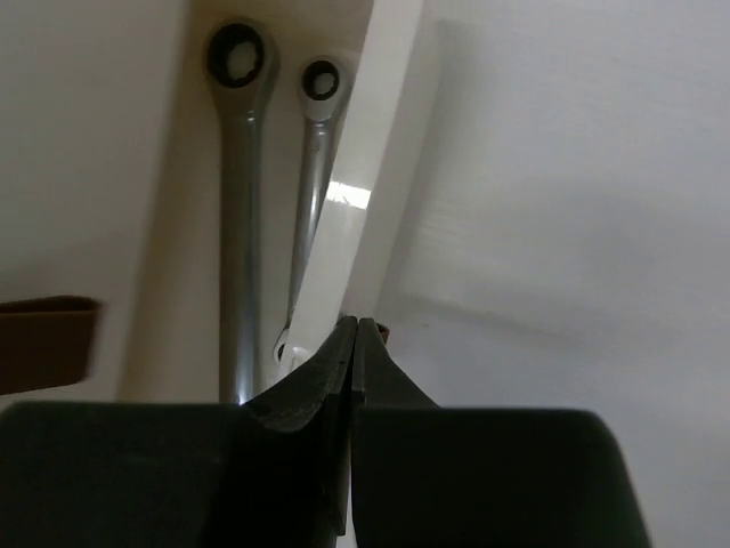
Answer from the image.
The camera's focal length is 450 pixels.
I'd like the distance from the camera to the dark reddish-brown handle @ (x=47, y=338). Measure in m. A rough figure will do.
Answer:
0.11
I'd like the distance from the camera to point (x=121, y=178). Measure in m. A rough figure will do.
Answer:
0.13
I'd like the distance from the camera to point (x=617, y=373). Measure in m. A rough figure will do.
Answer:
0.19
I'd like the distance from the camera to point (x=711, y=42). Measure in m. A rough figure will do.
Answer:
0.17
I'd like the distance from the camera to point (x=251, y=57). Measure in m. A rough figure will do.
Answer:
0.20
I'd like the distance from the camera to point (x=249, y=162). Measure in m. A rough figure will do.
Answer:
0.20
